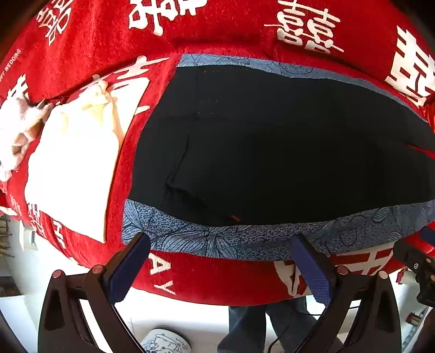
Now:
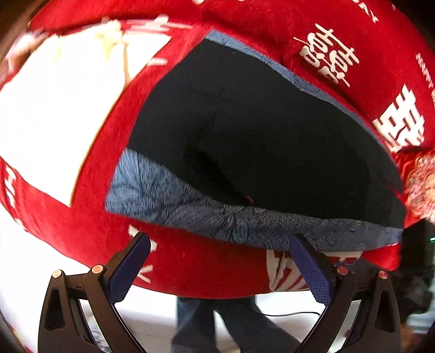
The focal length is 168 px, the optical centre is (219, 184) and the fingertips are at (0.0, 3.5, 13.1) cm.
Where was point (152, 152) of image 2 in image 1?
[144, 197]
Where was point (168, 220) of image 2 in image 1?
[163, 246]
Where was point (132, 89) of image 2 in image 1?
[127, 143]
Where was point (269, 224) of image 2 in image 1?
[252, 240]
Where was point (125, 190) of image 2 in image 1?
[132, 228]
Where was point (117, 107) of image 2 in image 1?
[120, 163]
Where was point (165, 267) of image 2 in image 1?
[181, 281]
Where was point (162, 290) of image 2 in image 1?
[187, 300]
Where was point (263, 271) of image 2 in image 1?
[277, 279]
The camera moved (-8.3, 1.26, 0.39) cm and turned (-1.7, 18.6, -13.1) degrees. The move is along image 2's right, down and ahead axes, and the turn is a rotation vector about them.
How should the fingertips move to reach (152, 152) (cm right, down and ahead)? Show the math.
Same point in image 1: (144, 197)
Lens distortion: small
Without the rotation = (144, 197) rotated by (1.7, -18.6, 13.1) degrees = (64, 166)
Parallax in x = 64 - 152 = -88 px
Pixels from centre = 64 - 219 = -155 px
Depth = (focal length * move right - pixels from centre * move ahead) / parallax = (168 * (-8.3) - (-155) * 0.39) / (-88) = (-1394.4 - (-60.45)) / (-88) = -1333.95 / (-88) = 15.2 cm
Right of the camera ~ -6.5 cm
Down from the camera ~ -3.1 cm
From the fingertips = (right, down, depth) - fingertips = (-6.5, -3.1, 15.2) - (0.0, 3.5, 13.1) = (-6.5, -6.6, 2.1) cm
Is that point where the fingertips would close? no
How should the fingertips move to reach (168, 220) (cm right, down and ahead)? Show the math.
Same point in image 1: (163, 246)
Lens distortion: too large to triangulate
Depth ~ 13.7 cm
Right of the camera ~ -4.3 cm
Down from the camera ~ 3.1 cm
From the fingertips = (right, down, depth) - fingertips = (-4.3, 3.1, 13.7) - (0.0, 3.5, 13.1) = (-4.3, -0.4, 0.6) cm
Is that point where the fingertips would close? maybe
